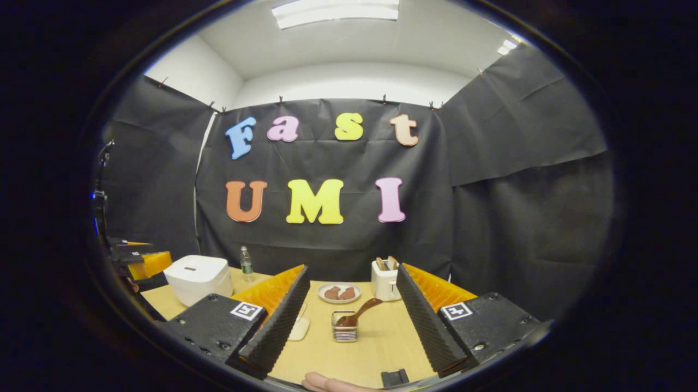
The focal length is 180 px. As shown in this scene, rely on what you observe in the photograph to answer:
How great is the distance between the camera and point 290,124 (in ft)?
3.72

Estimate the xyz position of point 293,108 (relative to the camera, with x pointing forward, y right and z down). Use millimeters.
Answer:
(1172, -461, -841)

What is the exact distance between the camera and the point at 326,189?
43.18 inches

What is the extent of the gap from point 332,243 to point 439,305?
99.1 centimetres

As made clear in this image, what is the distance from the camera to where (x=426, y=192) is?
1066 millimetres

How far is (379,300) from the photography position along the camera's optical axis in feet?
1.25

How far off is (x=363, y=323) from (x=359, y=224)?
26.18 inches

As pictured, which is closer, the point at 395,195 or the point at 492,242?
the point at 492,242

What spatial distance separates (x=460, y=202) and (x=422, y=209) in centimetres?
26.2

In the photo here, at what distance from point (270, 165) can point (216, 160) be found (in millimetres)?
520

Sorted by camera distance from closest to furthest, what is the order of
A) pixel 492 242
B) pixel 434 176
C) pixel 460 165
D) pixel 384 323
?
pixel 384 323 → pixel 492 242 → pixel 460 165 → pixel 434 176

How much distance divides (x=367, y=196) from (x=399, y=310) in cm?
75.1

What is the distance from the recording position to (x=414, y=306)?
96mm

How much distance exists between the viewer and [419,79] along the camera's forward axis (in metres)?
1.48

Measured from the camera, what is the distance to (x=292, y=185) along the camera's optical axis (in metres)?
1.08

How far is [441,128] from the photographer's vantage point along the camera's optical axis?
1117mm

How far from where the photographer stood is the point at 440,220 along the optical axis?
1.02 meters

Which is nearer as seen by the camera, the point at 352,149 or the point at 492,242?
the point at 492,242

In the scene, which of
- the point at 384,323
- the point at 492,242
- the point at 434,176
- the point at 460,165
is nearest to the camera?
the point at 384,323

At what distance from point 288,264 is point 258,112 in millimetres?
1351

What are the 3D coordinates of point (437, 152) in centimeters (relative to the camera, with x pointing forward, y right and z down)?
(109.5, 61.5, -38.3)

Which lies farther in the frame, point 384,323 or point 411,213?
point 411,213

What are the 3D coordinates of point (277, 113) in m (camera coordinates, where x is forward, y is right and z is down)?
(1.150, -0.585, -0.787)
